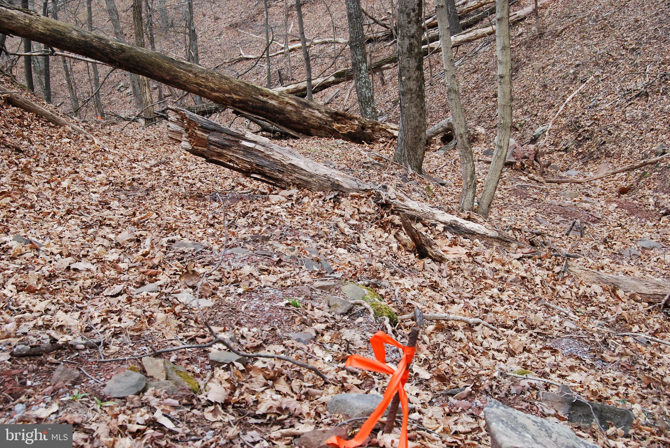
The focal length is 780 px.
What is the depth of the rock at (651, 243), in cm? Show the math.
Endpoints: (637, 241), (662, 246)
True span: about 20.2 cm
Apparent span = sqrt((662 - 637)^2 + (246 - 241)^2) = 25 px
Depth = focal length * true span / apparent span = 780 * 20.2 / 25 = 630.2 cm
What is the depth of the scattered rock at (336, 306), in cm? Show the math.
Endpoints: (323, 300), (351, 310)
True span: about 13.0 cm
Apparent span = sqrt((351 - 323)^2 + (310 - 300)^2) = 30 px
Depth = focal length * true span / apparent span = 780 * 13.0 / 30 = 338.0 cm
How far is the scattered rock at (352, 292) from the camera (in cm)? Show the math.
Endpoints: (341, 286), (362, 298)
True span: about 11.4 cm
Apparent span = sqrt((362 - 341)^2 + (298 - 286)^2) = 24 px
Depth = focal length * true span / apparent span = 780 * 11.4 / 24 = 370.5 cm
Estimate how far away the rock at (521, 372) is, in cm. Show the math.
Endpoints: (512, 371), (533, 374)
True span: about 7.4 cm
Apparent span = sqrt((533 - 512)^2 + (374 - 371)^2) = 21 px
Depth = focal length * true span / apparent span = 780 * 7.4 / 21 = 274.9 cm
